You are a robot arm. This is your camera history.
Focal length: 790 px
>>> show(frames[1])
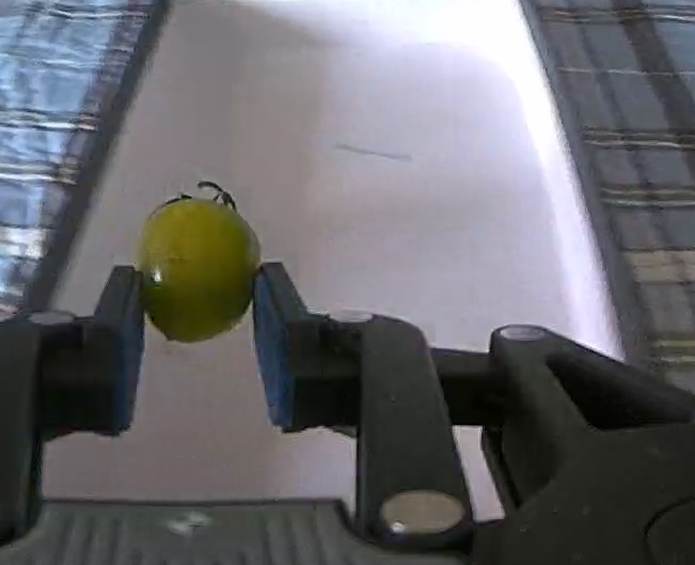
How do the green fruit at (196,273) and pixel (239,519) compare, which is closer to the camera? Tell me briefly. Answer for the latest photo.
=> Going with pixel (239,519).
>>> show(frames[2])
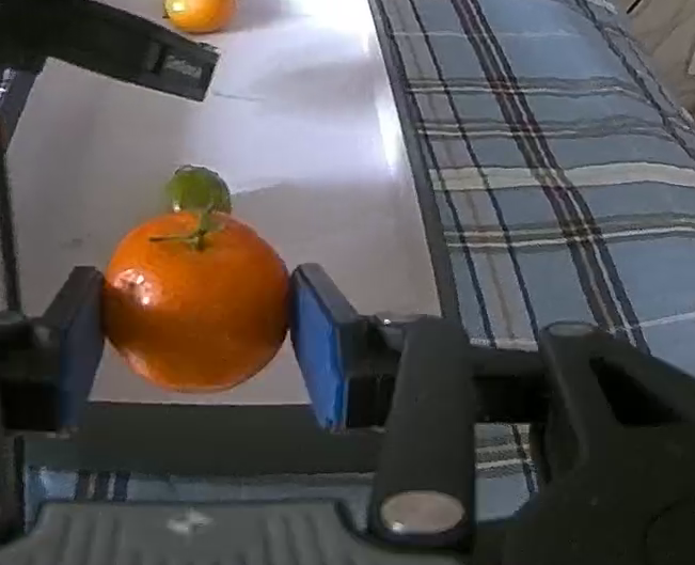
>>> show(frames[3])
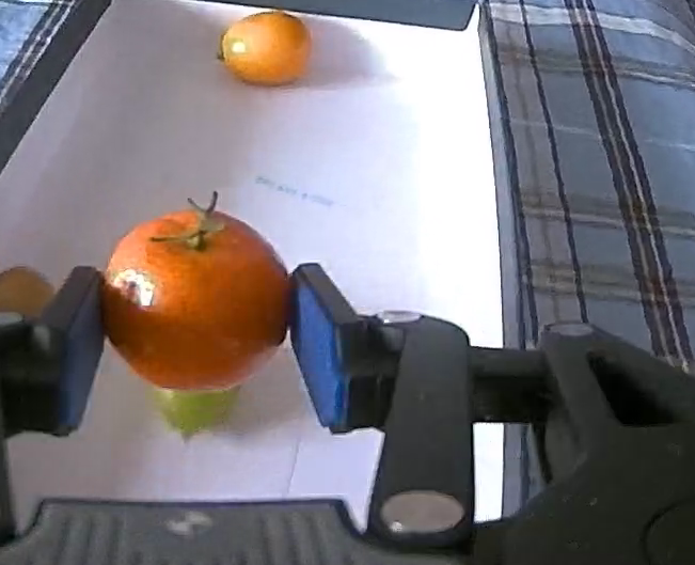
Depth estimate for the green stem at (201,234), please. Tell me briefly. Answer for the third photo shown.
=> Roughly 14.0cm from the viewpoint.
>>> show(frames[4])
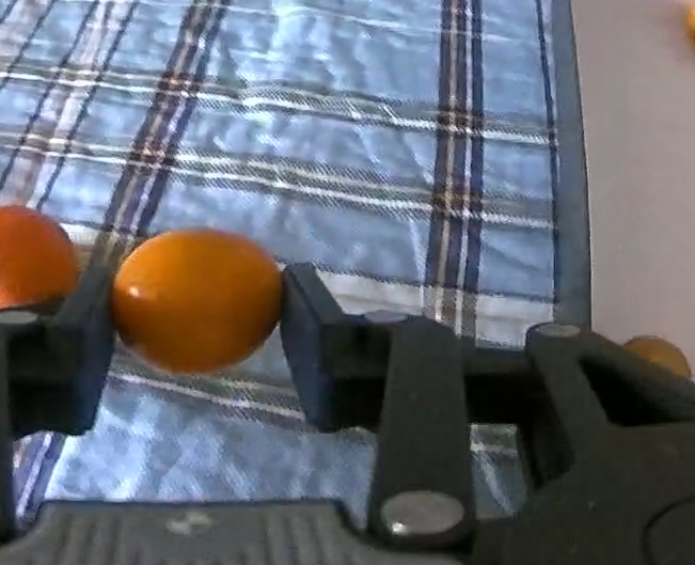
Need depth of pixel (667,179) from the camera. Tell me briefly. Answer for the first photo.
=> Roughly 31.2cm.
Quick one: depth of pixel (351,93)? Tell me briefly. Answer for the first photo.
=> Roughly 34.7cm from the viewpoint.
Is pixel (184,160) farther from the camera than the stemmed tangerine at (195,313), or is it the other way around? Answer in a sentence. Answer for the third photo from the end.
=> Pixel (184,160) is more distant.
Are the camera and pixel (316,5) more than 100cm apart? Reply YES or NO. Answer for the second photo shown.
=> NO
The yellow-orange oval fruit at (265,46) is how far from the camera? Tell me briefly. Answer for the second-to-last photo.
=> Roughly 31.7cm from the viewpoint.
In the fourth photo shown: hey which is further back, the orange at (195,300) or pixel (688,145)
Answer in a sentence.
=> Pixel (688,145) is more distant.
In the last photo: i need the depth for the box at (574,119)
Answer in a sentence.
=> I'd say 22.7cm.
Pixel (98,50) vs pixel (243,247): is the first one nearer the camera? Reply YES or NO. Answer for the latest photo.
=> NO
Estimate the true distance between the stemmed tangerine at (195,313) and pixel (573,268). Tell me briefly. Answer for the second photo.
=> Just about 22.1cm.
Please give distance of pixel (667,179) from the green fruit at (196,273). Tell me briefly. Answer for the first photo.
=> roughly 23.9cm
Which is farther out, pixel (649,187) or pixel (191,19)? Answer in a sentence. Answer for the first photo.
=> It's pixel (191,19).
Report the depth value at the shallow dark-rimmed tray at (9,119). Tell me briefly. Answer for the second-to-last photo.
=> Depth: 25.4cm.
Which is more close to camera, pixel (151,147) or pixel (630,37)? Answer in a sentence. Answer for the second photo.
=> Pixel (151,147) is closer to the camera.
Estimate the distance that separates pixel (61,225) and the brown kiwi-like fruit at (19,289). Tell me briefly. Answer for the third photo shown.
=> Around 4.7cm, point to point.
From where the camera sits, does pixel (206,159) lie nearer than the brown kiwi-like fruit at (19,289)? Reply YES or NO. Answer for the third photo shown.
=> NO
